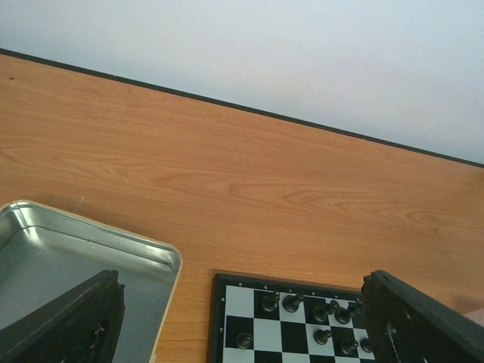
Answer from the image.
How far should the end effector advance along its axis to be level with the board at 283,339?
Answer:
Estimated 14.8 centimetres.
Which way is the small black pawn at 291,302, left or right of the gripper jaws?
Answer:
It's right for the small black pawn at 291,302.
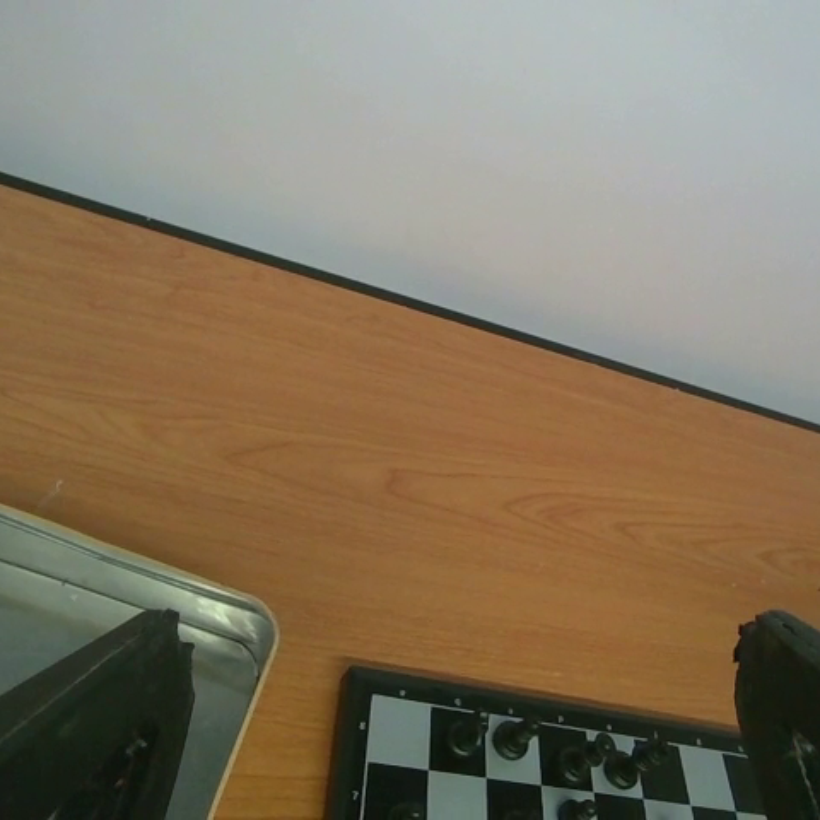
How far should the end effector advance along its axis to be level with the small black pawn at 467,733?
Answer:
Estimated 17.3 centimetres.
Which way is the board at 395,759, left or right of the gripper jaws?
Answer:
It's left for the board.
